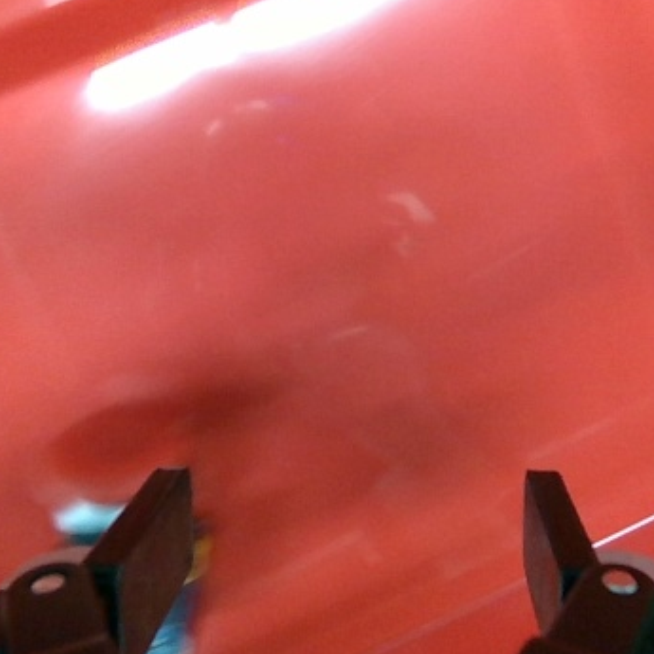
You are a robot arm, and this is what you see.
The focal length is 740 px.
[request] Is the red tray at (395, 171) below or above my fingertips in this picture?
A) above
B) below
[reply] A) above
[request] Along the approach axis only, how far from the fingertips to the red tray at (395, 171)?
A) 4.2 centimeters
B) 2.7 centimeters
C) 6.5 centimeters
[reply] C) 6.5 centimeters
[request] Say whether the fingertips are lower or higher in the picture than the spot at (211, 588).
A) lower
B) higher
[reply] B) higher
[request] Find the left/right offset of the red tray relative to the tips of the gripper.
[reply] Right by 0.8 centimeters
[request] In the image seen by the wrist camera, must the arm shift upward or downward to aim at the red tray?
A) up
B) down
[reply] A) up
